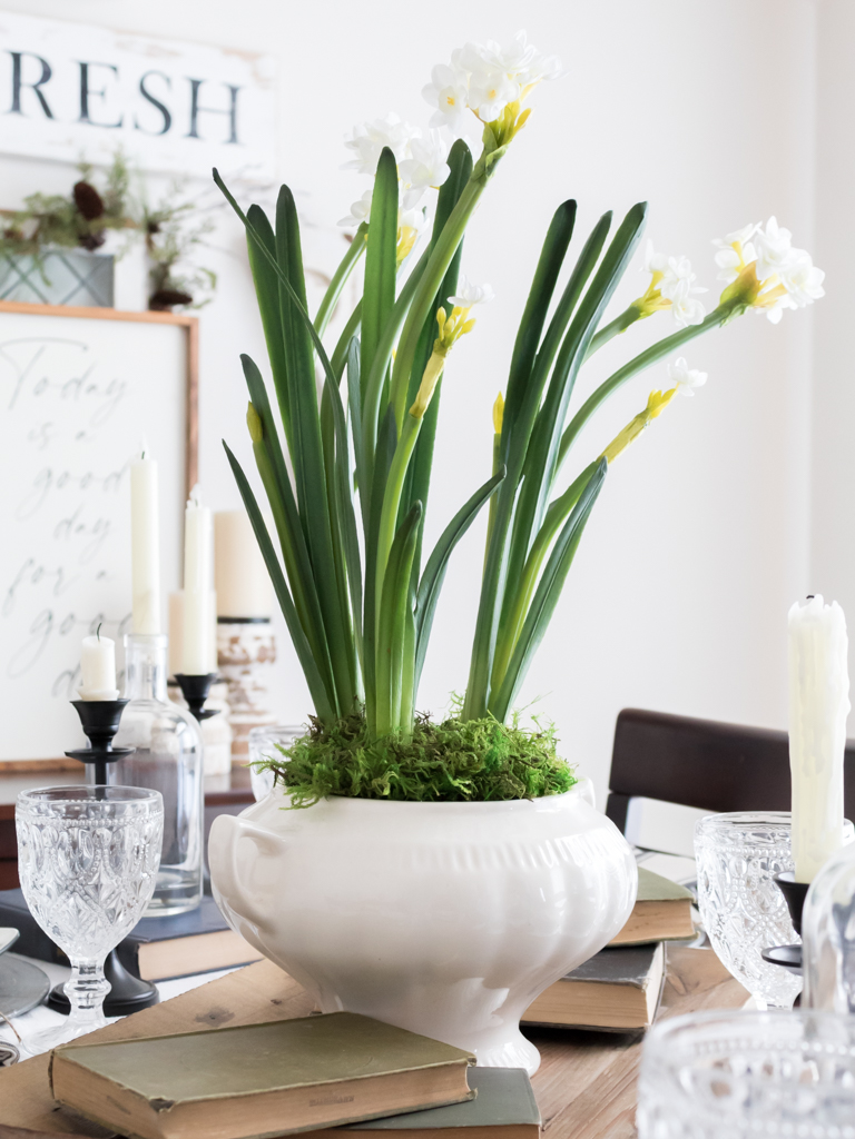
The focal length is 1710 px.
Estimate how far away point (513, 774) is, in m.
1.007
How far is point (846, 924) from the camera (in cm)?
80.5
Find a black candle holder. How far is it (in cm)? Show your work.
Position in the image: (100, 756)
Edges: (98, 702), (114, 1013)
Apparent span = √((114 − 98)² + (1013 − 702)²) = 311 px
Real span ≈ 23.2 cm
Depth = focal length × real span ÷ apparent span = 1710 × 23.2 ÷ 311 = 127.6 cm
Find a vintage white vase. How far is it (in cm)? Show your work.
Position in the image: (428, 907)
Edges: (216, 890), (626, 917)
Apparent span = √((626 − 216)² + (917 − 890)²) = 411 px
Real span ≈ 23.1 cm
Depth = focal length × real span ÷ apparent span = 1710 × 23.1 ÷ 411 = 96.1 cm
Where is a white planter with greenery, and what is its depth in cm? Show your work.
Position in the image: (362, 591)
Edges: (401, 1022), (497, 49)
Apparent span = √((497 − 401)² + (1022 − 49)²) = 978 px
Real span ≈ 58.6 cm
Depth = focal length × real span ÷ apparent span = 1710 × 58.6 ÷ 978 = 102.5 cm
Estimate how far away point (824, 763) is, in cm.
94.0
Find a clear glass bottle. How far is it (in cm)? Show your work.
Position in the image: (164, 770)
Edges: (141, 635), (187, 909)
Apparent span = √((187 − 141)² + (909 − 635)²) = 278 px
Real span ≈ 22.4 cm
Depth = focal length × real span ÷ apparent span = 1710 × 22.4 ÷ 278 = 137.8 cm
